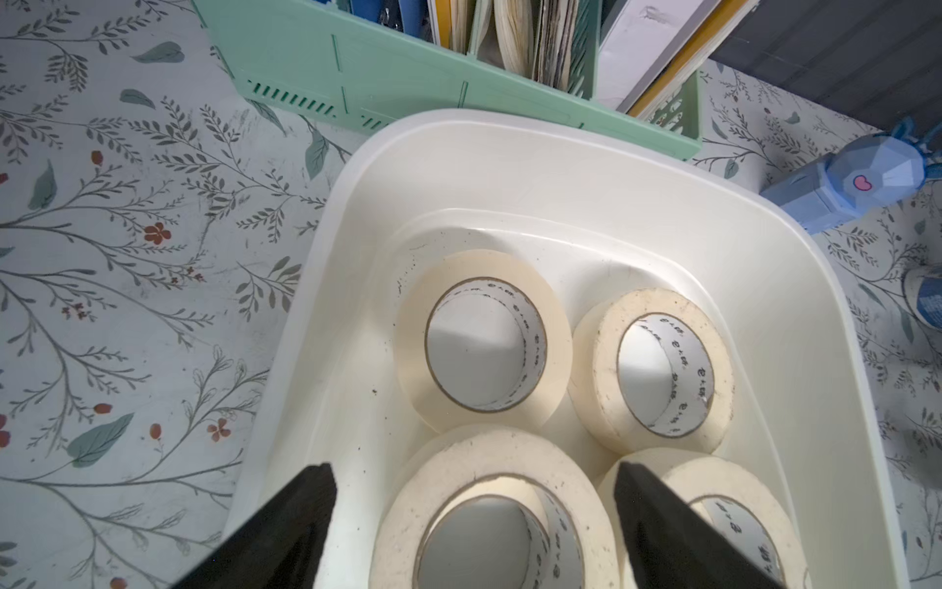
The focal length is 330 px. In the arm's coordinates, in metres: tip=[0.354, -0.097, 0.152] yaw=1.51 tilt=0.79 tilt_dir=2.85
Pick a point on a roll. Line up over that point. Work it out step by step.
Roll: at (489, 454)
Where the gripper would land: (440, 449)
Offset right in the image ≈ 0.024 m
Offset up in the image ≈ -0.004 m
Image right, in the arm's axes = (cos(yaw), sin(yaw)) = (cos(1.51), sin(1.51)) = (0.061, 0.998)
Image up, in the arm's axes = (-sin(yaw), cos(yaw)) = (-0.998, 0.061)
Move = offset right · image right + offset up · image up = 0.024 · (0.061, 0.998) + (-0.004) · (-0.998, 0.061) = (0.005, 0.024) m
New position = tip + move = (0.354, -0.097) + (0.005, 0.024) = (0.359, -0.073) m
Distance to move = √(0.005² + 0.024²) = 0.025 m
Lined up already (within 0.02 m)? 0.025 ≥ 0.02, so no
